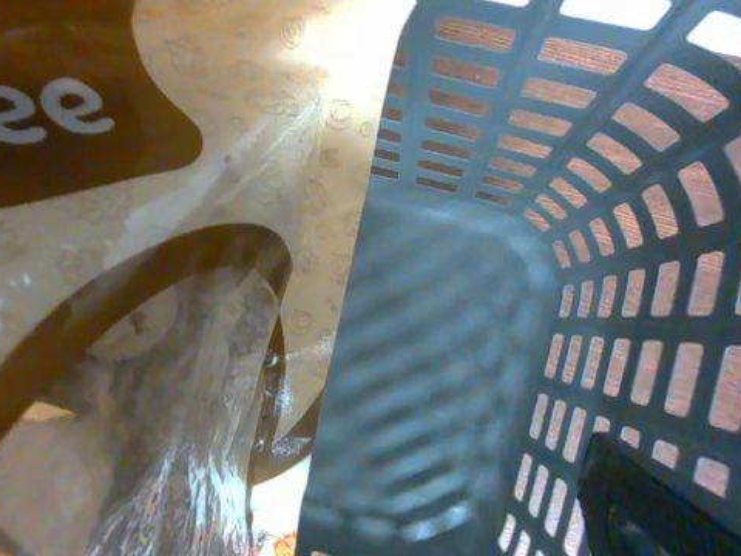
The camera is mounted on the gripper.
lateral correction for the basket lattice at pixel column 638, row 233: 13.4 cm right
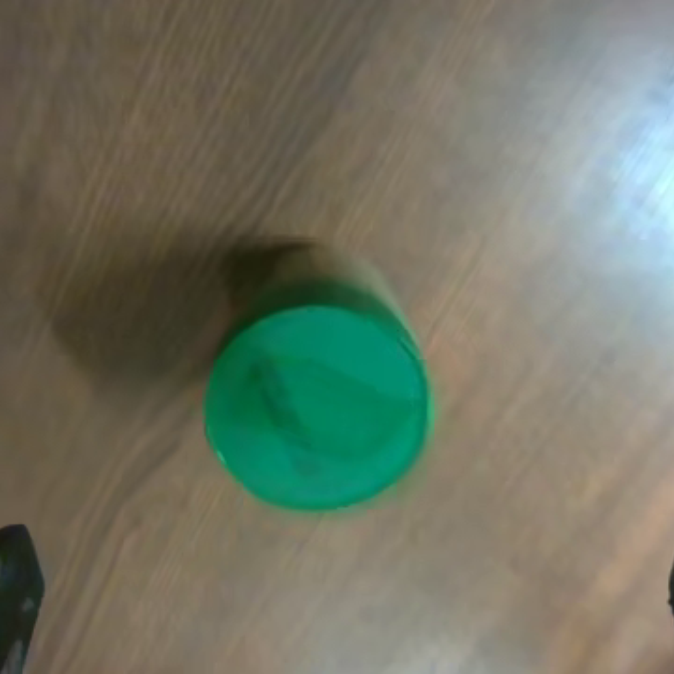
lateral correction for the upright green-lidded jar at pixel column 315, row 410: 1.3 cm left
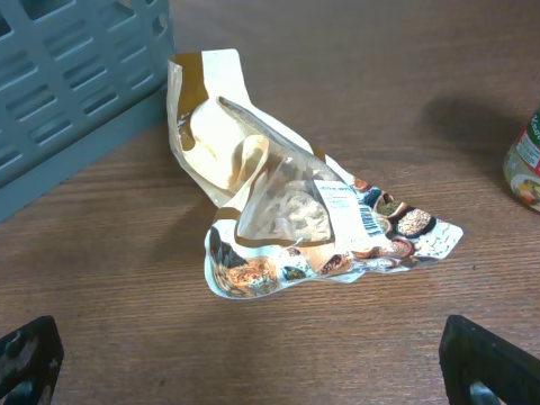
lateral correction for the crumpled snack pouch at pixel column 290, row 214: 1.7 cm right
